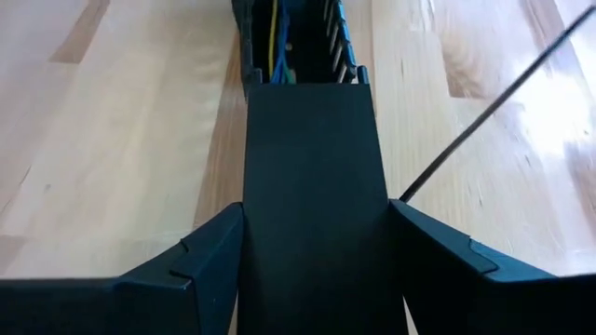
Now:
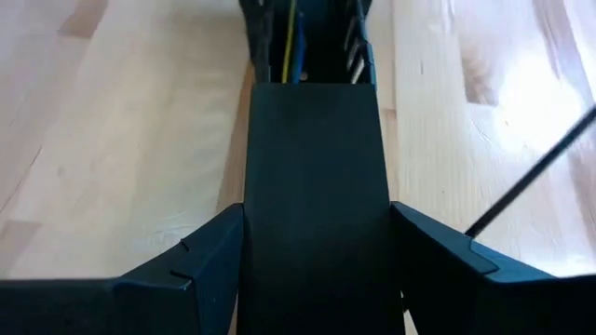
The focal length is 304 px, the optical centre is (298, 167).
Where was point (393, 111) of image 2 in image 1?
[375, 109]
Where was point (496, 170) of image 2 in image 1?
[485, 164]
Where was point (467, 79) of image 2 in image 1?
[450, 75]
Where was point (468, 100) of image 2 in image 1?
[452, 95]
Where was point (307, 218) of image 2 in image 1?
moved
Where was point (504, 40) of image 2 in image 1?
[488, 33]
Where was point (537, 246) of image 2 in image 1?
[533, 241]
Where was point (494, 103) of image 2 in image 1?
[480, 96]
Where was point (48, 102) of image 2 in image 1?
[40, 124]
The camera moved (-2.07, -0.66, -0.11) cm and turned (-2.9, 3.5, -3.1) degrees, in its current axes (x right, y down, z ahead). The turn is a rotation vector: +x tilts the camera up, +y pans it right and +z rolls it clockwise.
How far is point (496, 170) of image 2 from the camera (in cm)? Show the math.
In image 1: (485, 164)
Lens distortion: small
Without the rotation = (485, 164) rotated by (2.9, -3.5, 3.1) degrees = (461, 158)
Disparity in x = 461 - 496 = -35 px
Pixels from centre = 461 - 298 = 163 px
Depth = (focal length * move right - pixels from centre * move ahead) / disparity = (304 * (-2.07) - 163 * (-0.11)) / (-35) = (-629.28 - (-17.93)) / (-35) = -611.35 / (-35) = 17.5 cm
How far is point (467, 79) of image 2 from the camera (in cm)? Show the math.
In image 1: (450, 75)
Lens distortion: small
Without the rotation = (450, 75) rotated by (2.9, -3.5, 3.1) degrees = (435, 69)
Disparity in x = 435 - 467 = -32 px
Pixels from centre = 435 - 298 = 137 px
Depth = (focal length * move right - pixels from centre * move ahead) / disparity = (304 * (-2.07) - 137 * (-0.11)) / (-32) = (-629.28 - (-15.07)) / (-32) = -614.21 / (-32) = 19.2 cm
